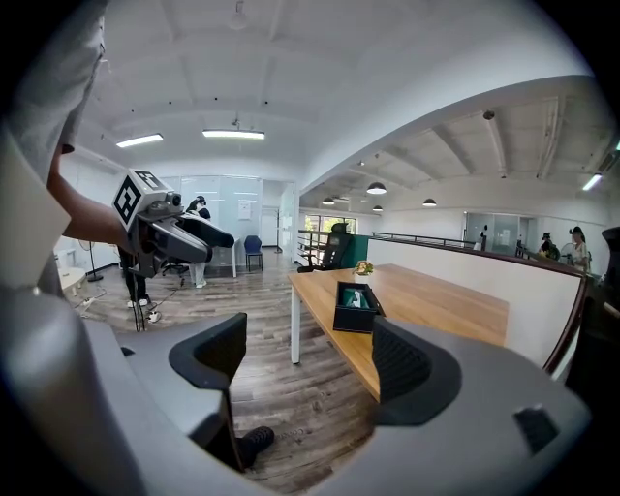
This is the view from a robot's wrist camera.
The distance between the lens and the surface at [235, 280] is 107.3 in.
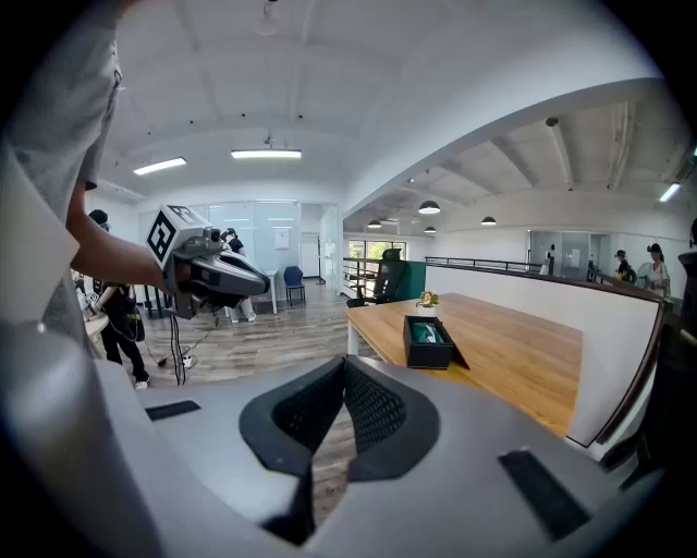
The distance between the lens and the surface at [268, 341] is 76.9 in.
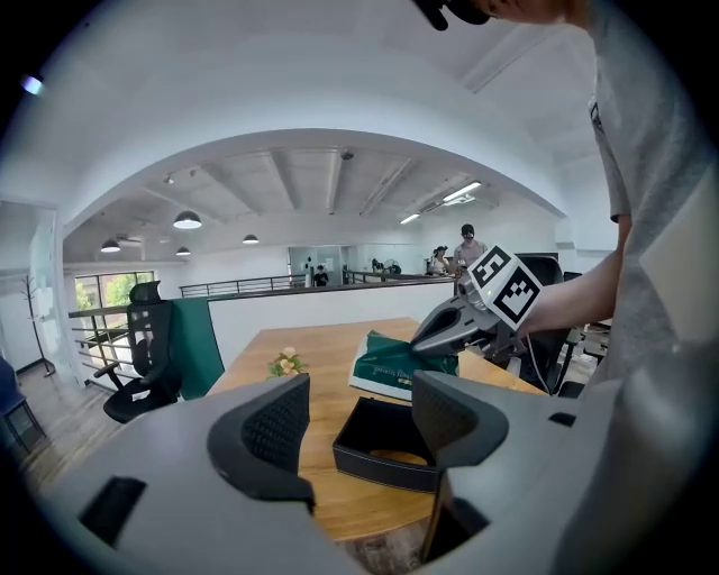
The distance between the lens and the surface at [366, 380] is 8.4 in.
